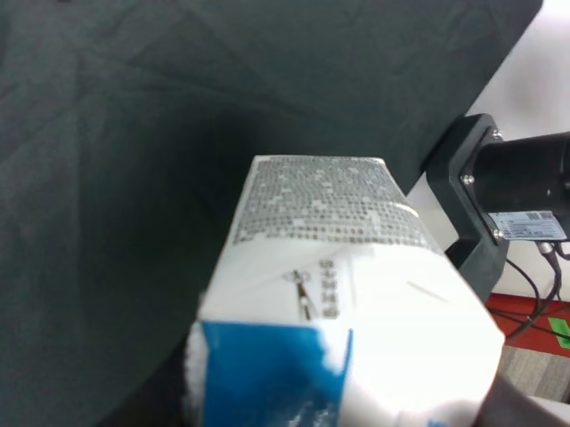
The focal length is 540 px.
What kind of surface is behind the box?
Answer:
It is a dark, slightly wrinkled cloth.
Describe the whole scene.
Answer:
A white box with a blue patch and small printed text is close to the camera at the bottom of the view, above a dark cloth. On the right is a black mounted piece of equipment with bolts, a label and cables. A strip of red and a patch of green show near the lower right corner.
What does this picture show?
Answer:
It shows a white and blue printed box seen up close over a dark cloth, with black bolted equipment off to the right.
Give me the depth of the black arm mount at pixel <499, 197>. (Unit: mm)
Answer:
~505 millimeters
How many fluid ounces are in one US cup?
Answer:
8 fluid ounces
